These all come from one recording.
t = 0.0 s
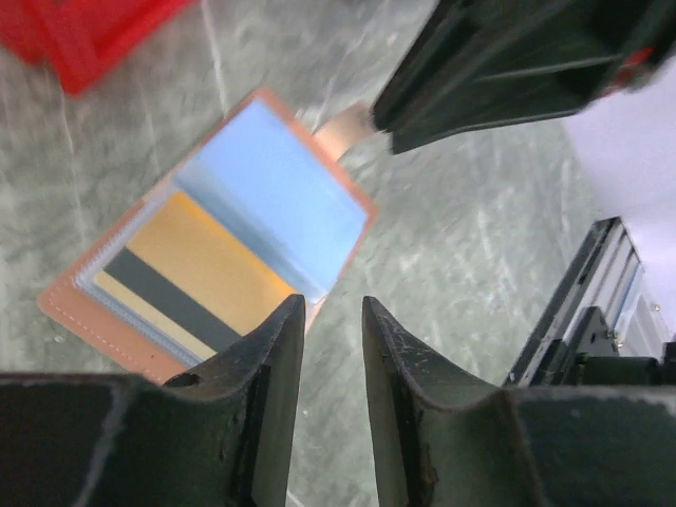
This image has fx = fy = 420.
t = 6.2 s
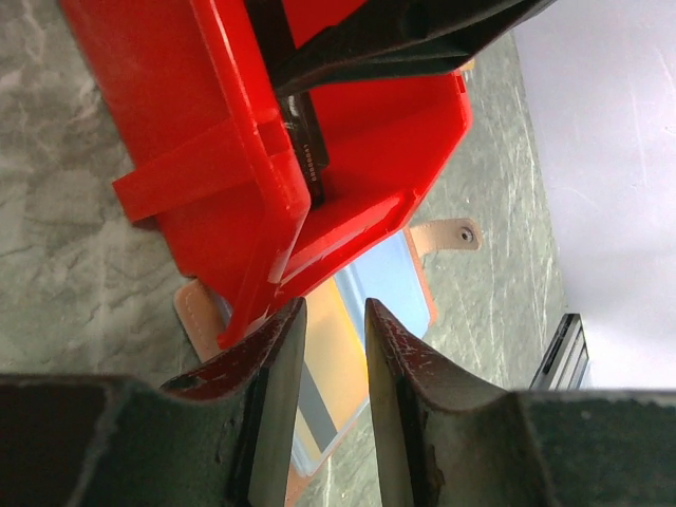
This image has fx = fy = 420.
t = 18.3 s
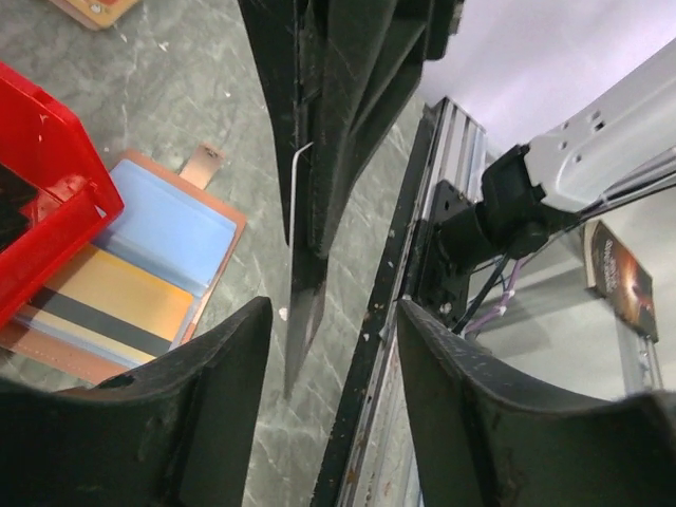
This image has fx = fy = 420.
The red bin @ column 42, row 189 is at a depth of 26.3 cm.
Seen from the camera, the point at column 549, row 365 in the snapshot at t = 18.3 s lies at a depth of 88.7 cm.
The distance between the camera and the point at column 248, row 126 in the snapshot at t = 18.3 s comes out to 39.3 cm.
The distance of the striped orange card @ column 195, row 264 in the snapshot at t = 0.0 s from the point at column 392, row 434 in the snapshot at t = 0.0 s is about 13.7 cm.
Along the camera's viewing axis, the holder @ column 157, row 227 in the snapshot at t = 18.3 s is 29.1 cm out.
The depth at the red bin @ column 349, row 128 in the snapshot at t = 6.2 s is 19.5 cm.
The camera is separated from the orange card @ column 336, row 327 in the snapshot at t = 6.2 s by 19.7 cm.
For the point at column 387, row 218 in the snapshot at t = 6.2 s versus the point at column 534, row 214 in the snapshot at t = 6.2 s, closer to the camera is the point at column 387, row 218 in the snapshot at t = 6.2 s.
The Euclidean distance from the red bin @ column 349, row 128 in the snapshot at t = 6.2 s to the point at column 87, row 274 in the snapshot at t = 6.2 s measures 12.5 cm.
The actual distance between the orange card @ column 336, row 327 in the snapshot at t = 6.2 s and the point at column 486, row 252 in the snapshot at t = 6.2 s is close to 22.8 cm.
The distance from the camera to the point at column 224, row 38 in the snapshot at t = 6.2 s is 8.1 cm.
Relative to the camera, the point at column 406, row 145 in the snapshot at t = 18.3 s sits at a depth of 53.6 cm.
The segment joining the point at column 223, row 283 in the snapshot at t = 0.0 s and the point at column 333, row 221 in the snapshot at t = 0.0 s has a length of 8.1 cm.
